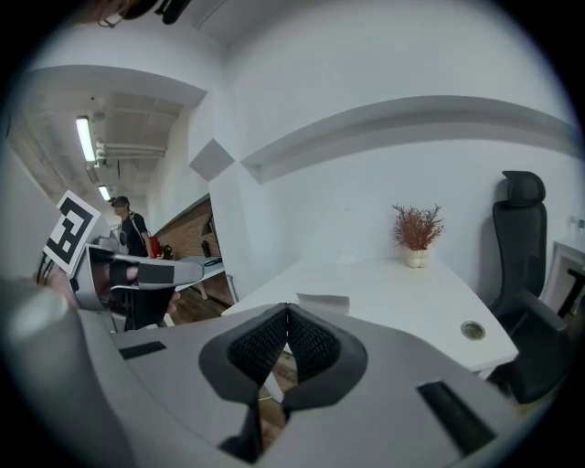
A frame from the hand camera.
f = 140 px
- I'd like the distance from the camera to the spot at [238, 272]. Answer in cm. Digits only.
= 99.7
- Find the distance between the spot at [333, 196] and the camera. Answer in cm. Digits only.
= 72.6
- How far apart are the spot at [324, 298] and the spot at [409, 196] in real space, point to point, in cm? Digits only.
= 61.6
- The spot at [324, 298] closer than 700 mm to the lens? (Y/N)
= Y
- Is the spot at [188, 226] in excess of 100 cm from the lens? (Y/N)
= Y
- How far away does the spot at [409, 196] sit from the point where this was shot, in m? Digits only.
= 0.531
